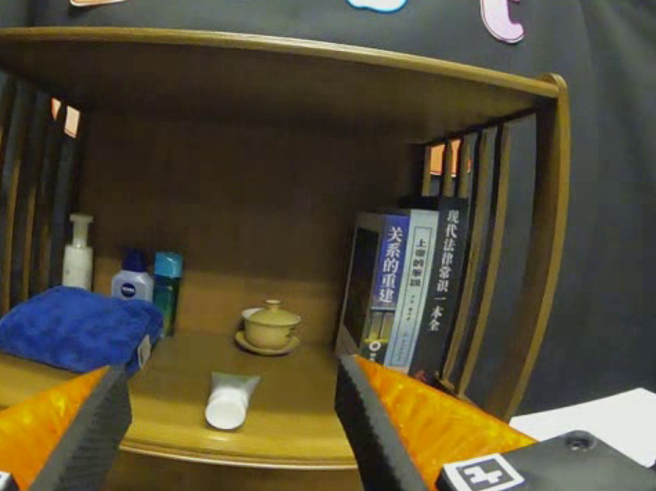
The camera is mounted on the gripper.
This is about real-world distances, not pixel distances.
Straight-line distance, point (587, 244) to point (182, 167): 1247 millimeters.
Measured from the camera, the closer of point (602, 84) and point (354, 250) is point (354, 250).
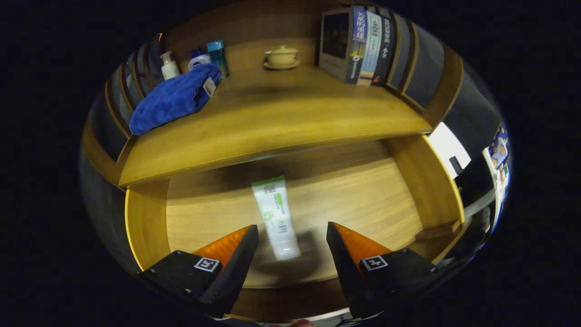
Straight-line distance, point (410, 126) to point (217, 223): 366 millimeters.
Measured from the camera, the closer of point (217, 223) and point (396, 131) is point (396, 131).
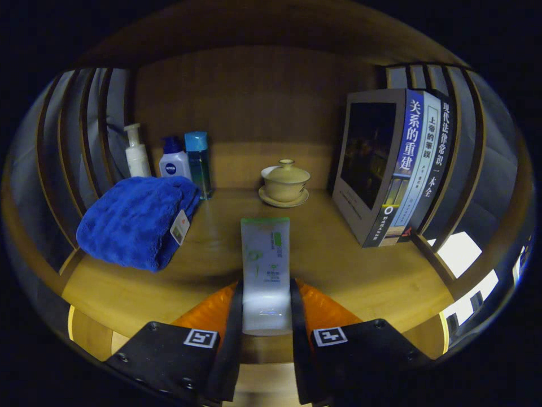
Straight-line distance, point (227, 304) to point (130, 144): 355 millimeters.
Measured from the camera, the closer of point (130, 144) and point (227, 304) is point (227, 304).
